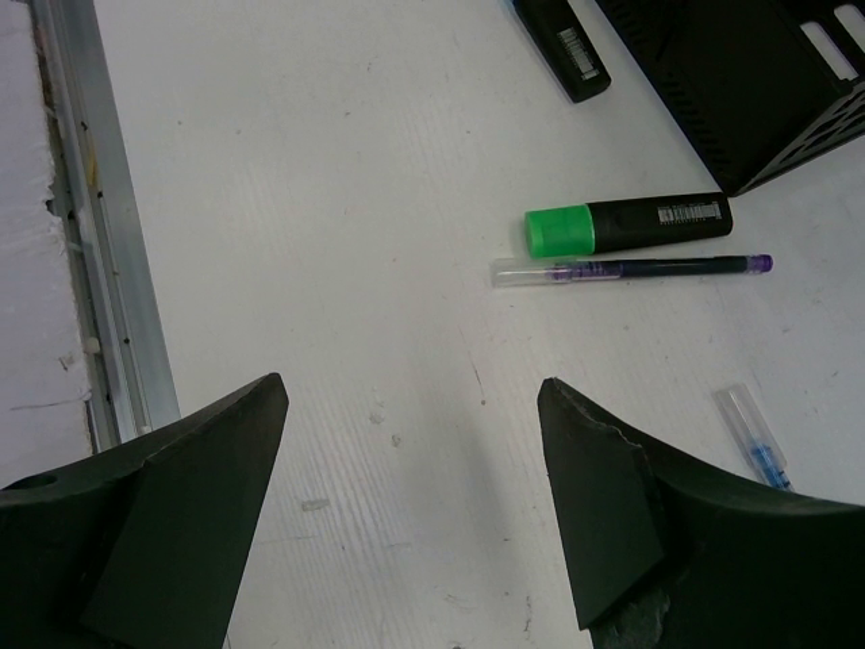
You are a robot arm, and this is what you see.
1. Imagine a barrier running down the left edge of the frame. Which would be nearer to it sideways, the purple pen at pixel (x=508, y=271) or the blue pen at pixel (x=752, y=433)?
the purple pen
2. If the blue pen at pixel (x=752, y=433) and the purple pen at pixel (x=508, y=271) traded places, would the blue pen at pixel (x=752, y=433) then be on the left or right of the purple pen at pixel (x=508, y=271) in the photo?
left
3. Hand placement for shoving the green cap at pixel (x=562, y=230) toward the gripper: left or right side of it, from the camera's view?
right
